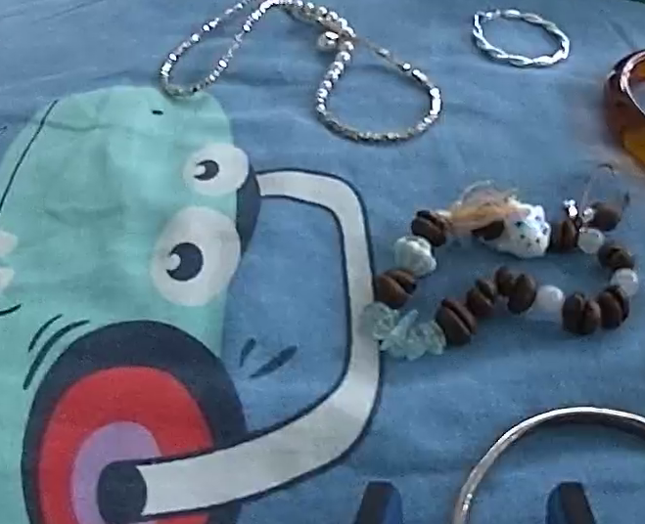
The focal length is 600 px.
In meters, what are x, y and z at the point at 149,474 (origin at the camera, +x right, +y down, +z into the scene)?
(-0.043, 0.048, 0.133)

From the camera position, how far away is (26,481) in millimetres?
134

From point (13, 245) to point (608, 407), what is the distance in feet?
0.61

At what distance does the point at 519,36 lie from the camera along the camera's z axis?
225 millimetres

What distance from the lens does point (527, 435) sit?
0.13 m

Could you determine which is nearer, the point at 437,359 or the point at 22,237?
the point at 437,359

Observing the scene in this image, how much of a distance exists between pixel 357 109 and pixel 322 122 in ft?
0.04

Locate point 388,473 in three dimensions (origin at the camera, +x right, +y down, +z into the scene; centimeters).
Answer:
(1.4, 4.7, 12.8)

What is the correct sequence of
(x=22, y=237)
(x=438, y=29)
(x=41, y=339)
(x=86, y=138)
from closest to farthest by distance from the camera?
(x=41, y=339) < (x=22, y=237) < (x=86, y=138) < (x=438, y=29)

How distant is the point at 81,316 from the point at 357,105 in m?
0.11

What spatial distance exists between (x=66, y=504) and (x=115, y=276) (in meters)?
0.07

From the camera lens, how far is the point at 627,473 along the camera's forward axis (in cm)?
11.8

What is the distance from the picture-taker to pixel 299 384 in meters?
0.14

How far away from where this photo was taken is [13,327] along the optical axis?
0.534 ft

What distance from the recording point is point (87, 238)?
17.8 centimetres

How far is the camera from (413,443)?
13.1 cm

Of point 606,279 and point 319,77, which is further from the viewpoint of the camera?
point 319,77

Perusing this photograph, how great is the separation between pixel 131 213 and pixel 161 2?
5.49 inches

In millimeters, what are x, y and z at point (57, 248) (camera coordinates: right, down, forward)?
(-85, -6, 178)

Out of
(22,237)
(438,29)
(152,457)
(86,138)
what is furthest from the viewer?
(438,29)

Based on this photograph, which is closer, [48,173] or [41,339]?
[41,339]

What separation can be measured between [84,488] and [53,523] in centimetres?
1.2

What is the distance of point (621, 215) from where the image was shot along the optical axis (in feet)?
0.54
